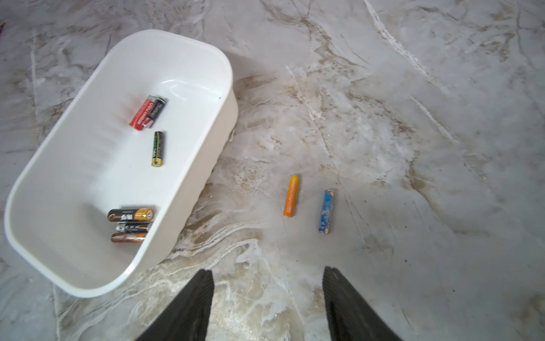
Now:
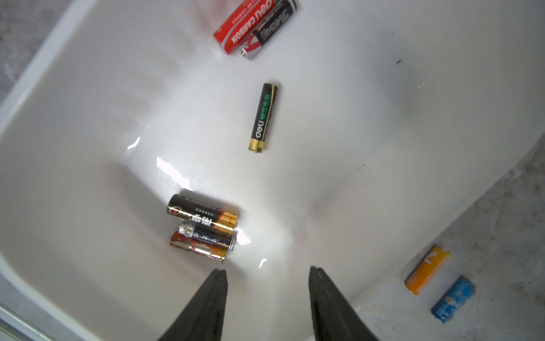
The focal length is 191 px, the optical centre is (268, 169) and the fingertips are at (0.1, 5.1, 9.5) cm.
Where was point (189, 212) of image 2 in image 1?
[119, 215]
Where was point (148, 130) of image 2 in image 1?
[103, 179]
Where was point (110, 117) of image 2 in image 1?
[79, 174]
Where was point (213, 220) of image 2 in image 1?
[133, 214]
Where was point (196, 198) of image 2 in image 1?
[127, 207]
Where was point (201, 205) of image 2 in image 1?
[128, 208]
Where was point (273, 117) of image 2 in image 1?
[163, 147]
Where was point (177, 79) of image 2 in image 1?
[115, 149]
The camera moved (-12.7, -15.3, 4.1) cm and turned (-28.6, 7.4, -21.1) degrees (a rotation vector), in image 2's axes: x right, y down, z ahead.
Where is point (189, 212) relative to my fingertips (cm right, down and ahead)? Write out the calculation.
Match in image 1: (119, 215)
Lens distortion: small
Corrected for the turn = (119, 215) rotated by (28.6, -7.4, 21.1) degrees = (70, 43)
Parallax in y = 43 - 212 = -169 px
Pixels from centre = 43 - 169 = -126 px
Depth = (focal length × move down - pixels from centre × move ahead) / parallax = (191 × (-15.3) - (-126) × 4.1) / (-169) = (-2922.3 - (-516.6)) / (-169) = -2405.7 / (-169) = 14.2 cm
Right of the camera ≈ -5.8 cm
Down from the camera ≈ 3.0 cm
From the fingertips = (right, down, depth) - fingertips = (-5.8, 3.0, 14.2) - (0.1, 5.1, 9.5) = (-5.9, -2.1, 4.7) cm
Would the fingertips close on that exact spot? no
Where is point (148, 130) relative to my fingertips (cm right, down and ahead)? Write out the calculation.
Match in image 1: (103, 179)
Lens distortion: small
Corrected for the turn = (103, 179) rotated by (28.6, -7.4, 21.1) degrees = (40, -23)
Parallax in y = -23 - 130 = -153 px
Pixels from centre = -23 - 169 = -192 px
Depth = (focal length × move down - pixels from centre × move ahead) / parallax = (191 × (-15.3) - (-192) × 4.1) / (-153) = (-2922.3 - (-787.2)) / (-153) = -2135.1 / (-153) = 14.0 cm
Right of the camera ≈ -8.8 cm
Down from the camera ≈ -2.6 cm
From the fingertips = (right, down, depth) - fingertips = (-8.8, -2.6, 14.0) - (0.1, 5.1, 9.5) = (-8.9, -7.7, 4.5) cm
Would the fingertips close on that exact spot? no
